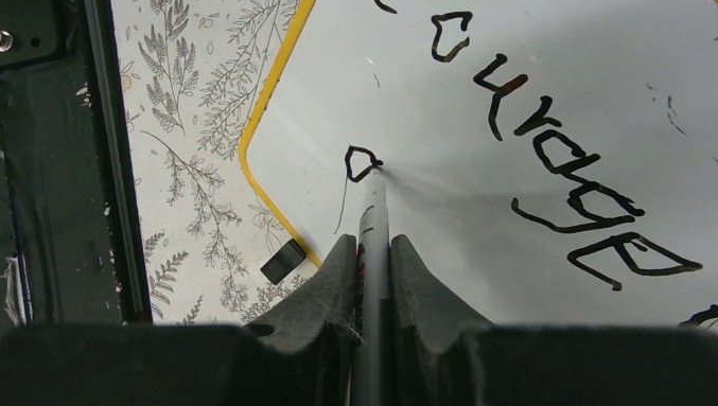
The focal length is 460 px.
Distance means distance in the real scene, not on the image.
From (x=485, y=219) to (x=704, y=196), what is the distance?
69 millimetres

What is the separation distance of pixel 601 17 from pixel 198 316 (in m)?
0.267

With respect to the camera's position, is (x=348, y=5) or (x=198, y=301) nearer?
(x=348, y=5)

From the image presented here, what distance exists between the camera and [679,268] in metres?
0.131

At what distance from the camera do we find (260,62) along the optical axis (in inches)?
11.46

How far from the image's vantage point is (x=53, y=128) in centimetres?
30.3

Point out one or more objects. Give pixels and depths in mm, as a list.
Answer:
- grey marker (375, 213): 154 mm

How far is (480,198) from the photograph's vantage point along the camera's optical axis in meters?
0.166

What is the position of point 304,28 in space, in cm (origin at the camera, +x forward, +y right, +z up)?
(18.0, -2.1, 7.0)

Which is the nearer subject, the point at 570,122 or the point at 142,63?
the point at 570,122

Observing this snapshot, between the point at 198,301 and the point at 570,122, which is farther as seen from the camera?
the point at 198,301

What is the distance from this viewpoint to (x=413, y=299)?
3.63 inches

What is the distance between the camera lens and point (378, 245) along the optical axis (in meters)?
0.137

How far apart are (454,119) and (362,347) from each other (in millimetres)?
90

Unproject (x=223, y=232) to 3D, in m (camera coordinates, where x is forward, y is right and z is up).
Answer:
(0.291, -0.085, -0.018)

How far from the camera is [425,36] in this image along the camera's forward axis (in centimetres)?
14.8

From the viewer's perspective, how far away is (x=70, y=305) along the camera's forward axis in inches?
11.74
